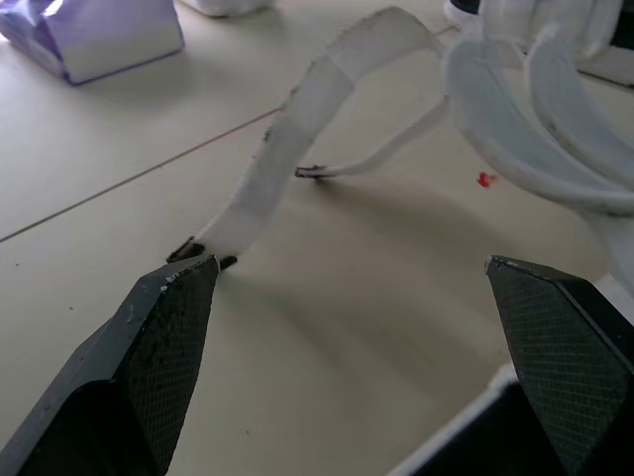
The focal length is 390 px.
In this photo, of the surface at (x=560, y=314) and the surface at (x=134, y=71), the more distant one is the surface at (x=134, y=71).
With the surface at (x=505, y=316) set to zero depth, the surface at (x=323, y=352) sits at 6.9 centimetres.
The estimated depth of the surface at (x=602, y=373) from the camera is 6.0 centimetres.
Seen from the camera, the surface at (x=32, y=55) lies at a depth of 33.4 centimetres.
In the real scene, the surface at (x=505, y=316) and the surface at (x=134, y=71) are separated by 36.6 centimetres, point to point.
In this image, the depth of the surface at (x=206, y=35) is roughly 39.4 centimetres.
